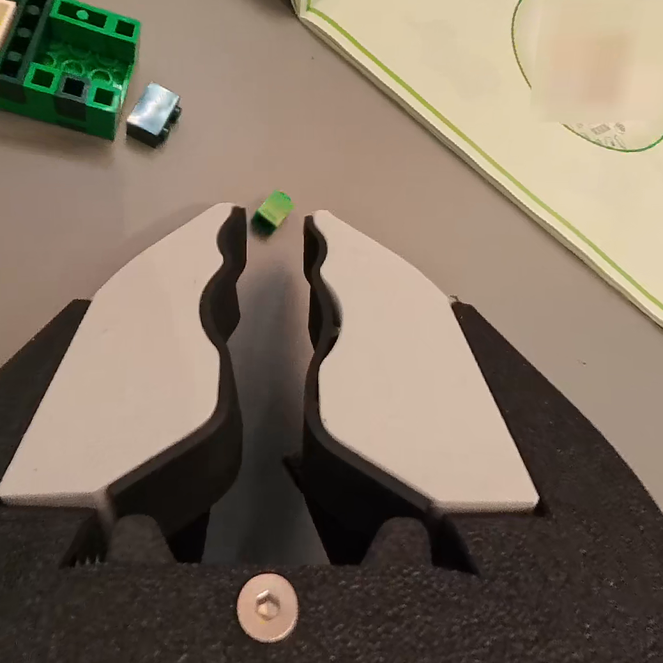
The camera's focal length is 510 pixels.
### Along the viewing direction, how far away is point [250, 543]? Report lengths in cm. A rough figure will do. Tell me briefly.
The distance between the lens and point [250, 543] is 14 centimeters.

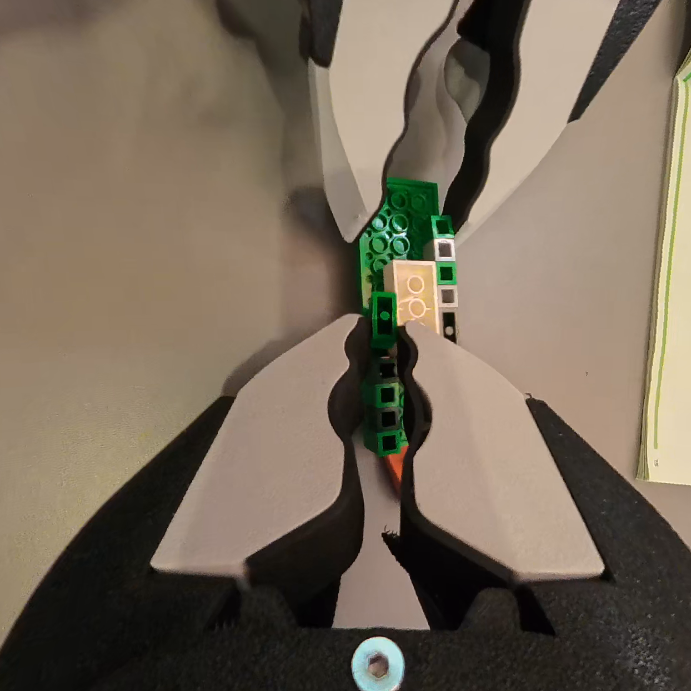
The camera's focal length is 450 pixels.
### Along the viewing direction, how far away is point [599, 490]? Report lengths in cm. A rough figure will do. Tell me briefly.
The distance between the lens and point [599, 490] is 7 centimeters.

